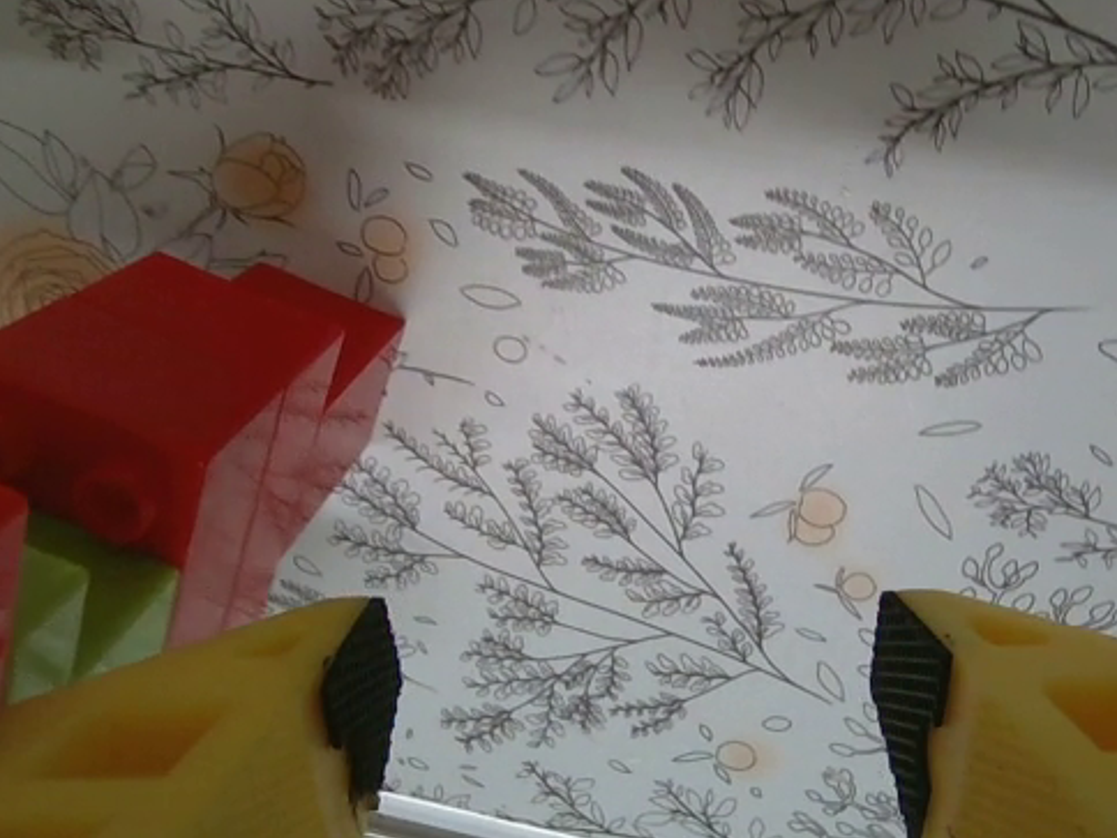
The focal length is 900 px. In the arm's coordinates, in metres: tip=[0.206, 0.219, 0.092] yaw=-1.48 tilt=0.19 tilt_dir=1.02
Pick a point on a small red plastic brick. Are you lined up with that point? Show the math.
Small red plastic brick: pixel (128, 437)
Where the gripper would land: (694, 342)
Error right in the image ≈ -0.065 m
Error up in the image ≈ 0.013 m (measured in the arm's xy plane; from this camera angle, the point appears below the landing spot)
Image right, in the arm's axes = (cos(yaw), sin(yaw)) = (cos(-1.48), sin(-1.48)) = (0.091, -0.996)
Image up, in the arm's axes = (-sin(yaw), cos(yaw)) = (0.996, 0.091)
Move = error right × image right + error up × image up = -0.065 × (0.091, -0.996) + 0.013 × (0.996, 0.091) = (0.007, 0.066) m
Target = tip + move = (0.206, 0.219) + (0.007, 0.066) = (0.213, 0.285) m
Distance to move = √(0.007² + 0.066²) = 0.066 m
Lined up (within 0.02 m)? 0.066 ≥ 0.02, so no
